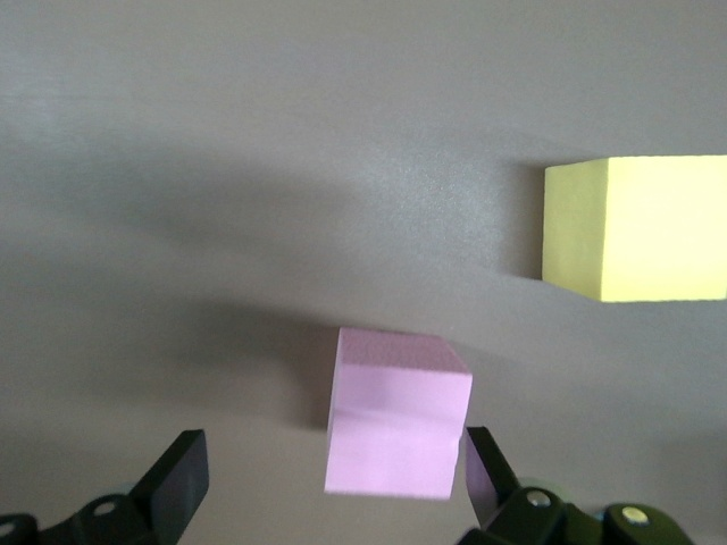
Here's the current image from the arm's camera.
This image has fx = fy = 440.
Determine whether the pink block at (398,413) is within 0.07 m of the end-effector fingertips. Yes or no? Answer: Yes
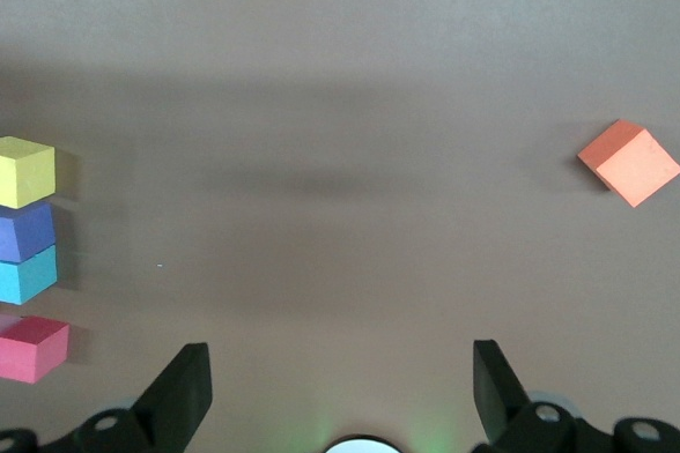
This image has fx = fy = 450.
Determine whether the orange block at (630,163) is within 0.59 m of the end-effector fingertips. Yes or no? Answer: Yes
